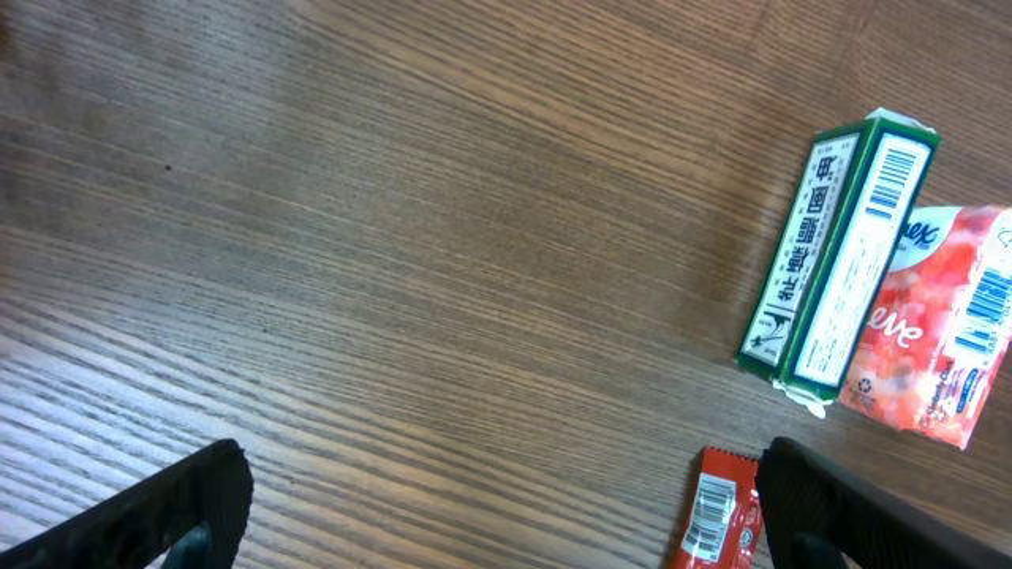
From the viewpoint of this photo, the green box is 17 centimetres away.
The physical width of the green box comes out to 4 centimetres.
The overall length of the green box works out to 10 centimetres.
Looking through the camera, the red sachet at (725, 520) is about 20 centimetres away.
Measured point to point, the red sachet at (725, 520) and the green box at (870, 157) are 14 centimetres apart.
